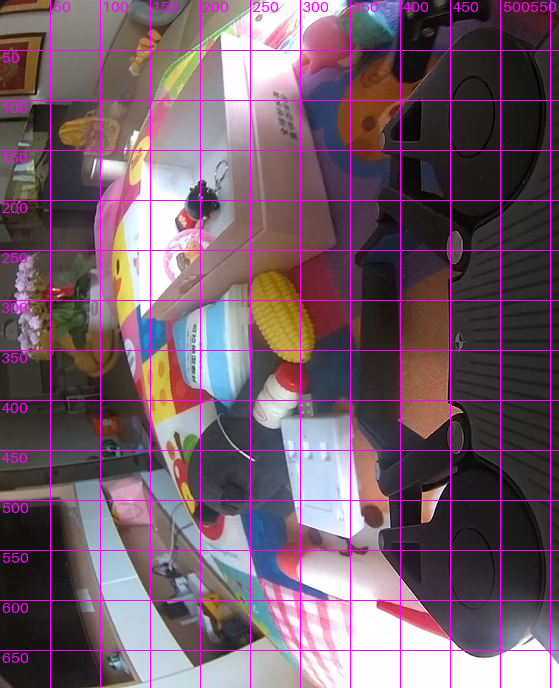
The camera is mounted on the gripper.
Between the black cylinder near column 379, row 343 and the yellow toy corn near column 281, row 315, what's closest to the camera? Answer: black cylinder
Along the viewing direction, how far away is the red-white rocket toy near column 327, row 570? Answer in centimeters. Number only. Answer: 17
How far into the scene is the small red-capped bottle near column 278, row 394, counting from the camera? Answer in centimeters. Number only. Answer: 20
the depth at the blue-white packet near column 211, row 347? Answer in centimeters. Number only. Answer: 23
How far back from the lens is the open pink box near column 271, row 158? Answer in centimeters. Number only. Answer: 16
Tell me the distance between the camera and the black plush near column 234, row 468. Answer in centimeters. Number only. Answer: 18
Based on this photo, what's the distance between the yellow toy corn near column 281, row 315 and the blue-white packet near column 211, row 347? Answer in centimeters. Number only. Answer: 7
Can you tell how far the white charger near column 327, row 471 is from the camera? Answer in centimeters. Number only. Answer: 17
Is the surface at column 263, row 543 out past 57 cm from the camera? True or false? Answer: false
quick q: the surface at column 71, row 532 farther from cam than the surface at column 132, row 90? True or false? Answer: true
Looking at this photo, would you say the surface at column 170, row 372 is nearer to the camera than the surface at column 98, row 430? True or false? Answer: true
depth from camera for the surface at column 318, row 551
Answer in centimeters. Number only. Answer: 19
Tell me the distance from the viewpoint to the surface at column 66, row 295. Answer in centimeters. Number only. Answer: 102
